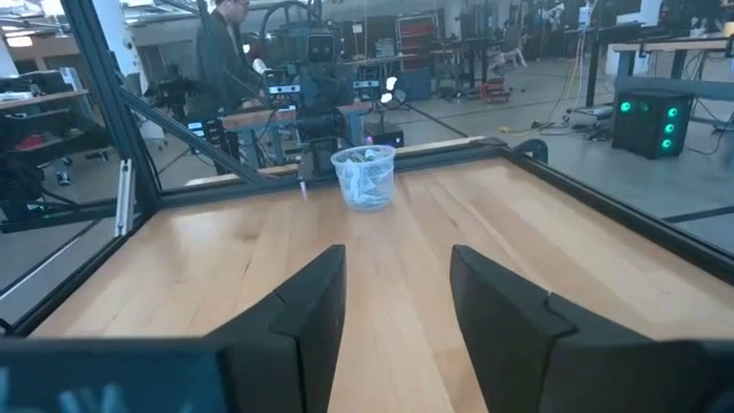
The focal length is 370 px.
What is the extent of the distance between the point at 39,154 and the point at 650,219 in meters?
1.05

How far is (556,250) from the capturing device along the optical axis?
0.43 m

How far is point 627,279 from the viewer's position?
1.210 feet

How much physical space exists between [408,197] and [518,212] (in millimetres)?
182

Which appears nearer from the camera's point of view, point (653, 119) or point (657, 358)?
point (657, 358)

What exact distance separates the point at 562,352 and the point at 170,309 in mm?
455

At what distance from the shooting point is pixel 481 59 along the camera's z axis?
4431 millimetres

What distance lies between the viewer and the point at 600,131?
11.085 feet

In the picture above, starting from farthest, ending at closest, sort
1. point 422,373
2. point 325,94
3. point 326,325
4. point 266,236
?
point 325,94
point 266,236
point 422,373
point 326,325

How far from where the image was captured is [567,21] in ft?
13.88

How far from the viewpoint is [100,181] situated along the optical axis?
3.81 metres

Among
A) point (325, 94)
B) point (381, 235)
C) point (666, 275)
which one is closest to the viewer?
point (666, 275)

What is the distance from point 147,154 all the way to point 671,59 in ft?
13.26

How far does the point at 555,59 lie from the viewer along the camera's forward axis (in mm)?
4387

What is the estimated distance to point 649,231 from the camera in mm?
426

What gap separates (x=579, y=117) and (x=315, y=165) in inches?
144.28

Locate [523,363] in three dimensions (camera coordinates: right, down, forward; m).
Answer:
(0.029, 0.029, 0.067)

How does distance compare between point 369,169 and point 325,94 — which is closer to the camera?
point 369,169

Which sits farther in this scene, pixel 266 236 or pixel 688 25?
pixel 688 25

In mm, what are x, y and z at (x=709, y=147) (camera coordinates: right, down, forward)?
(2564, -427, 2763)

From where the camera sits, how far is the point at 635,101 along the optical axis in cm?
282.9

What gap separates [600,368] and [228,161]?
74.9 centimetres

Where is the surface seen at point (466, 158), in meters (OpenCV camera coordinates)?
(0.208, -0.095, 0.775)
